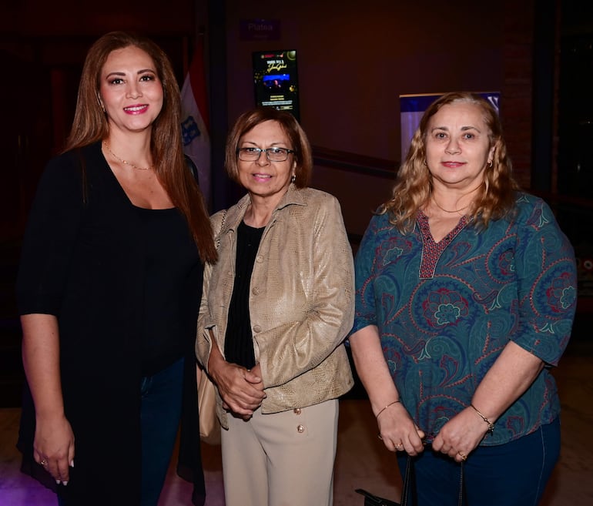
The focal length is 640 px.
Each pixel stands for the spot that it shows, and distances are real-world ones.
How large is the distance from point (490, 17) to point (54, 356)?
654 centimetres

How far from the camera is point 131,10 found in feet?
22.3

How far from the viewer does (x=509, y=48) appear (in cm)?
691

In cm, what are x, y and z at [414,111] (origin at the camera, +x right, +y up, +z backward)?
(97, 117, -524)

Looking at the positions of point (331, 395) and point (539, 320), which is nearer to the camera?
point (539, 320)

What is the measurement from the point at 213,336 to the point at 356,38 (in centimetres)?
558

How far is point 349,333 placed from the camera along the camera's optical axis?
1.92 meters

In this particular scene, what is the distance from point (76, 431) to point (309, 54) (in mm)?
5832

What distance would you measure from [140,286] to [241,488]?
0.75 meters

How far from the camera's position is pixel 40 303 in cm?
163

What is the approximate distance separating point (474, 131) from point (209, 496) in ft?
7.51

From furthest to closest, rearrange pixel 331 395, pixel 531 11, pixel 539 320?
1. pixel 531 11
2. pixel 331 395
3. pixel 539 320

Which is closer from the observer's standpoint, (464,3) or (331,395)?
(331,395)

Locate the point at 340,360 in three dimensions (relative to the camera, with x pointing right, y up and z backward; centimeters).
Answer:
(14, -34, -200)

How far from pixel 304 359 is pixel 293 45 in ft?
18.4

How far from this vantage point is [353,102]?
6.99m

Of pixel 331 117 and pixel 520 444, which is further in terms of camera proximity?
pixel 331 117

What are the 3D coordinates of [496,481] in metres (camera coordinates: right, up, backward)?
(0.54, -0.62, -1.73)

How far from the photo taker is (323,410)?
1.95m

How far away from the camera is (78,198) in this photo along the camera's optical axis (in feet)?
5.52

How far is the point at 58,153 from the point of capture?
1.78 meters

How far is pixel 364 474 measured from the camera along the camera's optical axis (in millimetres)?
3389

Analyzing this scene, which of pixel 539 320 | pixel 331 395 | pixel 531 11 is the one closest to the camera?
pixel 539 320
